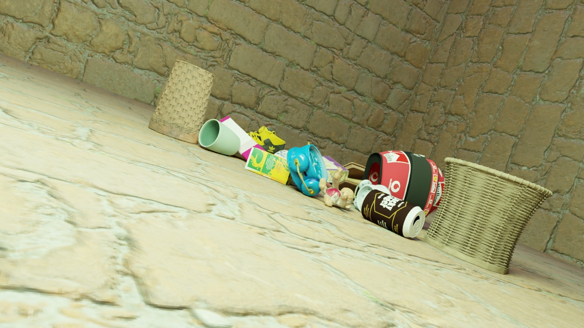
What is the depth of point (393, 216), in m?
0.884
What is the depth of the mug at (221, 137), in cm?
121.5
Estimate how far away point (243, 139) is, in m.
1.273
